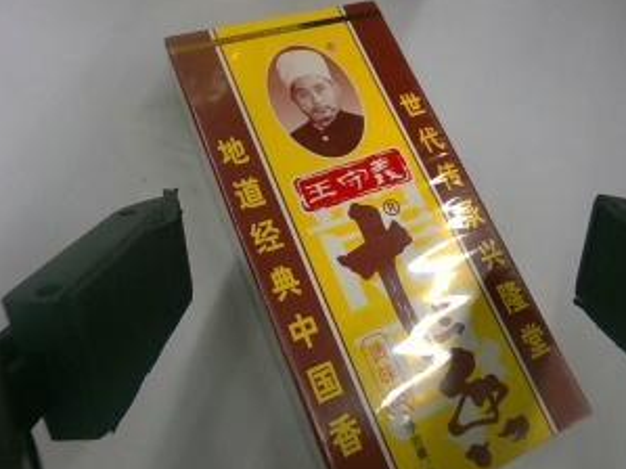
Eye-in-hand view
Q1. Please determine whether the spot at pixel (x=197, y=241) is closer to the camera than the box at (x=373, y=271).
A1. No

Q2. distance the spot at pixel (x=490, y=114) and the box at (x=373, y=271)
A2. Around 3.3 inches

Q3. Of the two, the spot at pixel (x=490, y=114) and the spot at pixel (x=241, y=174), which is closest to the camera?
A3. The spot at pixel (x=241, y=174)

Q4. What is the distance between the camera and the spot at pixel (x=585, y=367)?
A4. Around 4.8 inches

Q5. Which of the spot at pixel (x=620, y=45) and the spot at pixel (x=158, y=405) is at the front, depth-wise?
A5. The spot at pixel (x=158, y=405)

Q6. Tell me if the spot at pixel (x=409, y=155) is nearer to the camera than 7 inches.
A6. Yes

Q7. Estimate, in the real 3D scene, the distance from the spot at pixel (x=158, y=405) to the spot at pixel (x=585, y=367).
A7. Around 4.5 inches

